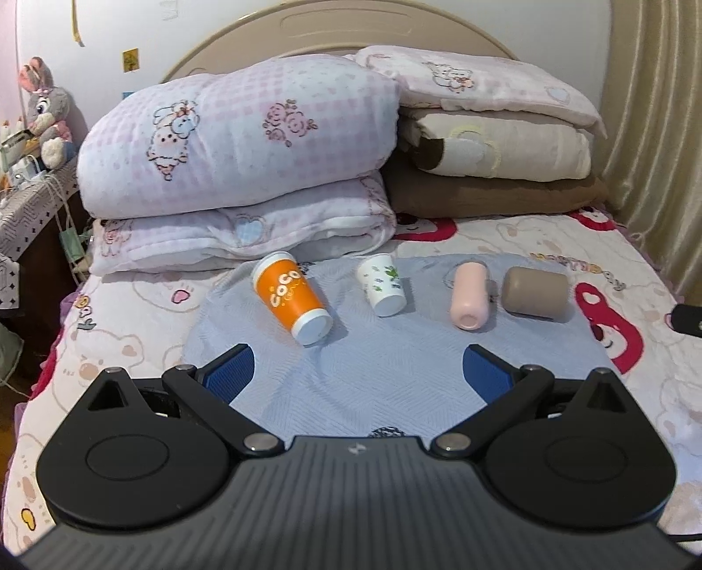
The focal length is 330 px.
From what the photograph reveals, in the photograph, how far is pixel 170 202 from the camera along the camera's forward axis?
500mm

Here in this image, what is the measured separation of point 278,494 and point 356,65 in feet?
2.048

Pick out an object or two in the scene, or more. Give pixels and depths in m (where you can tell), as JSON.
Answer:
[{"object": "blue cloth", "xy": [386, 386], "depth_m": 0.410}, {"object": "plush rabbit", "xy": [46, 116]}]

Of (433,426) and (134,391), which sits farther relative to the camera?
(433,426)

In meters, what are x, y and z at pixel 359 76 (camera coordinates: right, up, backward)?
(0.007, 0.327, -0.484)

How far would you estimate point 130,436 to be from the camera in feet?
0.172

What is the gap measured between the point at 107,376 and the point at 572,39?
1.488 metres

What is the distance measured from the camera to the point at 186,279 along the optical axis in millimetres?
594

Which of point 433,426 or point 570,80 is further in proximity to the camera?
point 570,80

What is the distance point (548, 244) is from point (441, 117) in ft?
1.243

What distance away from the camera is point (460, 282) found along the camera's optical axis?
490mm

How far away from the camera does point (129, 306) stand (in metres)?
0.524

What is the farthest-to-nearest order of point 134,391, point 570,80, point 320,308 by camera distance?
point 570,80 → point 320,308 → point 134,391

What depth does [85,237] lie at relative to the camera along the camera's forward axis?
95.6cm

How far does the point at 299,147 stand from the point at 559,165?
24.03 inches

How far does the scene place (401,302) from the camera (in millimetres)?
489

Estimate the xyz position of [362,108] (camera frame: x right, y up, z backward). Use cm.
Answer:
(1.2, 25.9, -48.0)

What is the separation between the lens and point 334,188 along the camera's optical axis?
1.913 ft
